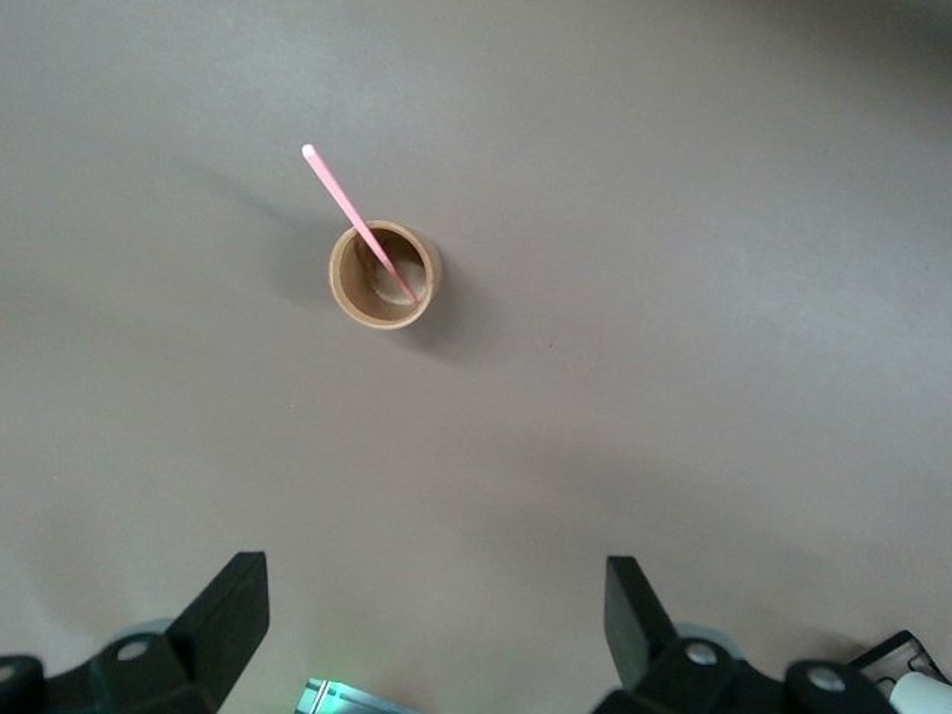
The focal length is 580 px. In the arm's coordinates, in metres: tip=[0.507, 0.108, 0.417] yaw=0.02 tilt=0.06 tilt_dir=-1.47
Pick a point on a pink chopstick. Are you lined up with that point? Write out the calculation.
Pink chopstick: pixel (308, 152)
Going straight down, the gripper lands at: (462, 346)
Error right in the image ~ -0.087 m
Error up in the image ~ 0.152 m
Image right, in the arm's axes = (cos(yaw), sin(yaw)) = (cos(0.02), sin(0.02)) = (1.000, 0.020)
Image up, in the arm's axes = (-sin(yaw), cos(yaw)) = (-0.020, 1.000)
Move = error right * image right + error up * image up = -0.087 * (1.000, 0.020) + 0.152 * (-0.020, 1.000) = (-0.090, 0.150) m
Target = tip + move = (0.507, 0.108) + (-0.090, 0.150) = (0.417, 0.258) m
Length of the move = sqrt((-0.090)**2 + 0.150**2) = 0.175 m
Lined up (within 0.02 m)? 0.175 >= 0.02, so no
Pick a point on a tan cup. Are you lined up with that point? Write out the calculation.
Tan cup: pixel (362, 286)
Going straight down, the gripper lands at: (462, 346)
Error right in the image ~ -0.088 m
Error up in the image ~ 0.065 m
Image right, in the arm's axes = (cos(yaw), sin(yaw)) = (cos(0.02), sin(0.02)) = (1.000, 0.020)
Image up, in the arm's axes = (-sin(yaw), cos(yaw)) = (-0.020, 1.000)
Move = error right * image right + error up * image up = -0.088 * (1.000, 0.020) + 0.065 * (-0.020, 1.000) = (-0.089, 0.063) m
Target = tip + move = (0.507, 0.108) + (-0.089, 0.063) = (0.418, 0.171) m
Length of the move = sqrt((-0.089)**2 + 0.063**2) = 0.109 m
Lined up (within 0.02 m)? 0.109 >= 0.02, so no
